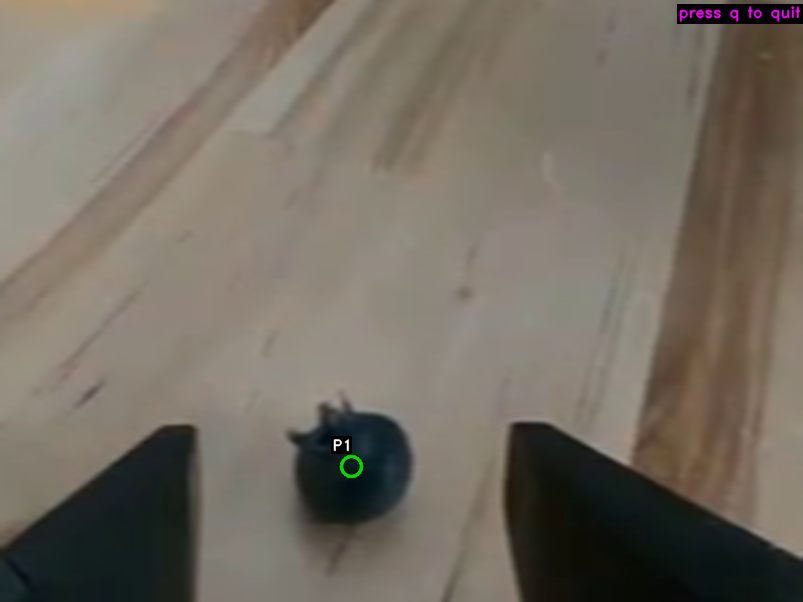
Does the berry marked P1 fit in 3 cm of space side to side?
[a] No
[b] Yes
b
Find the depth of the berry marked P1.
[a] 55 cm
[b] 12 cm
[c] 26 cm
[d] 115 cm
b
